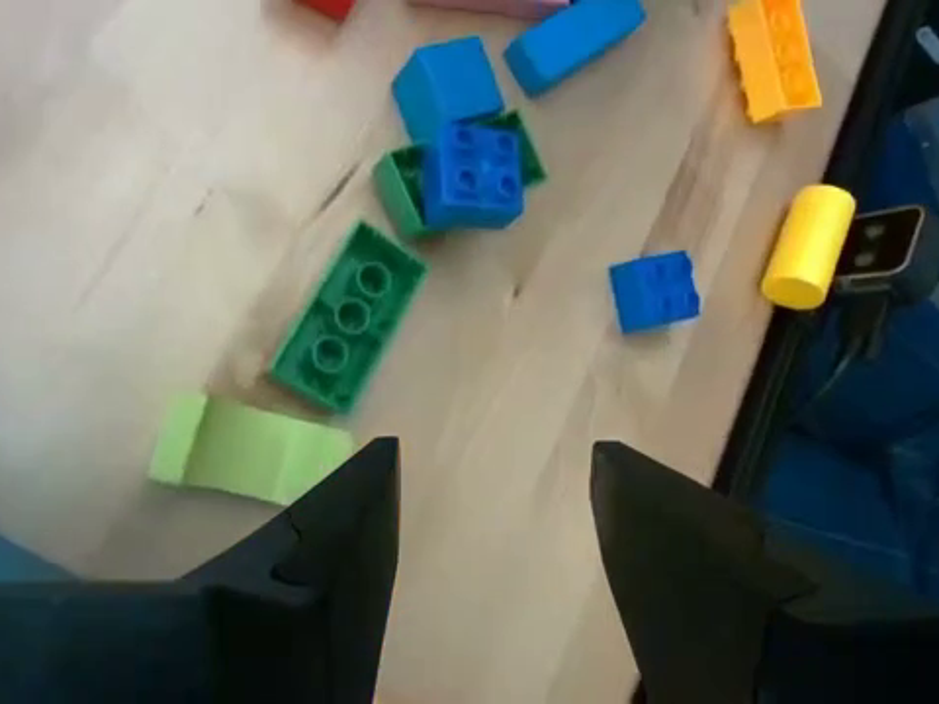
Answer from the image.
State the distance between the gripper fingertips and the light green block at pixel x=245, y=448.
5.1 in
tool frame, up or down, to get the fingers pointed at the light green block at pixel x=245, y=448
down
